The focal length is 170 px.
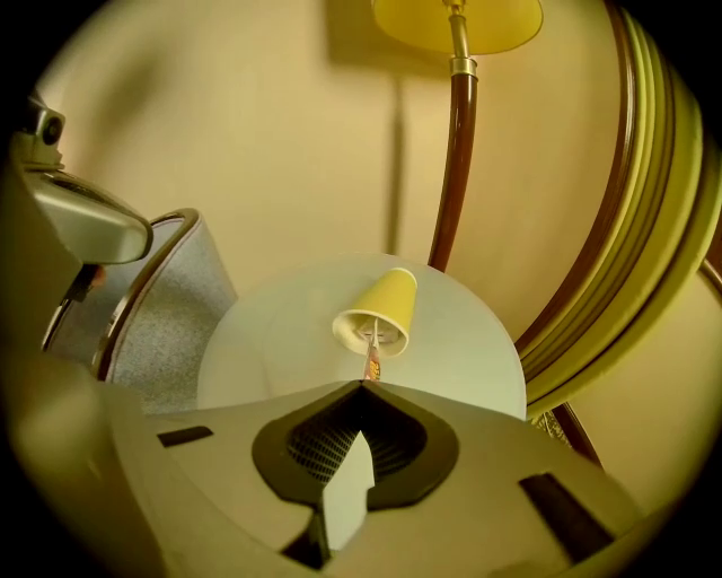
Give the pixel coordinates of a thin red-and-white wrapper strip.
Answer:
[369,359]

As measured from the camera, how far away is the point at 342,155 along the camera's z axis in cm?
47.3

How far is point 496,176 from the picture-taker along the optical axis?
0.474 meters

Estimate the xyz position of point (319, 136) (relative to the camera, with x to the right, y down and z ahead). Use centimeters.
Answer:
(-13.4, -48.7, 41.5)

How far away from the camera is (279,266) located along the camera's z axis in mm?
668

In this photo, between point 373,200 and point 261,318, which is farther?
point 373,200

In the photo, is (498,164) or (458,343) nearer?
(458,343)

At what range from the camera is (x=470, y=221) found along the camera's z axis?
26.04 inches

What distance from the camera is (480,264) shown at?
26.24 inches

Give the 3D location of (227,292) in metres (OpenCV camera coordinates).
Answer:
(-0.398, 0.005, 0.423)

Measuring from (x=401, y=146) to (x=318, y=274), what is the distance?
21.99 inches

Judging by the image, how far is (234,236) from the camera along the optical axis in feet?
1.735

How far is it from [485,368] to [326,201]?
641 mm

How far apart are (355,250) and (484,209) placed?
1.894 feet

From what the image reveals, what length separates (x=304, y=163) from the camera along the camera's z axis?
1.501 feet

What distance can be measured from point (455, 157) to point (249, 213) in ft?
2.127

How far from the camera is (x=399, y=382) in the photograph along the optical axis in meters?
0.194

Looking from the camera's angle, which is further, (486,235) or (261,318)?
(486,235)
